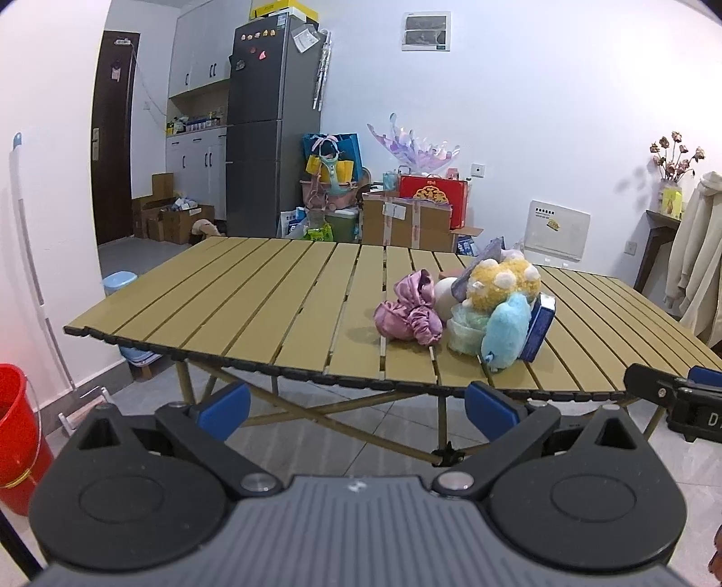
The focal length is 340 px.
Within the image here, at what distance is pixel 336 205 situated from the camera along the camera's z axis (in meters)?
2.285

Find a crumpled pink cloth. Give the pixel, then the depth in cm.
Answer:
(408, 314), 42.5 cm

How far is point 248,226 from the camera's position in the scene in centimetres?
239.8

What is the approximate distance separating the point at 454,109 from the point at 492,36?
665mm

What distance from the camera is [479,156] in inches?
80.33

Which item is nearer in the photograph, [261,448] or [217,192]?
[261,448]

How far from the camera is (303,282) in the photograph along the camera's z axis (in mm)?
581

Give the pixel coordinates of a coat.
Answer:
(695, 253)

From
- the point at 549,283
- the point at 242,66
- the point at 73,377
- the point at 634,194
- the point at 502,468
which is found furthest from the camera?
the point at 242,66

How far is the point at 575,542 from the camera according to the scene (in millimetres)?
36

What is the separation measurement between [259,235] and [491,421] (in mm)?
2457

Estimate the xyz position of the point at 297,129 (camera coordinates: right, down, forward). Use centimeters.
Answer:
(-44.8, -124.3, 219.6)

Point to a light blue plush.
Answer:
(505, 331)

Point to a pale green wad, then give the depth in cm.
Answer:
[464, 327], 37.5 cm

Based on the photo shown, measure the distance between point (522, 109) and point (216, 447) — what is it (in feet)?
7.990

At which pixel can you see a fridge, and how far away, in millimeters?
(270, 130), 2041 millimeters

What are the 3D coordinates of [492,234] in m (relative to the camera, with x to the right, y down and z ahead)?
(0.922, -0.458, 2.174)

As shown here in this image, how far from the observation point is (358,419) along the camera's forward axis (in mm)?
966

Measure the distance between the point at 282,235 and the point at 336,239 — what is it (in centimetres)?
38.0

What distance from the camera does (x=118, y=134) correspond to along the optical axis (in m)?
2.345

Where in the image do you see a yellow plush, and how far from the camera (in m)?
[503, 281], 0.347 m

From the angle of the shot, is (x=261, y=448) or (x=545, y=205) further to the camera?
(x=545, y=205)

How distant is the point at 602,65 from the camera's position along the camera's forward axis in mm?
1385
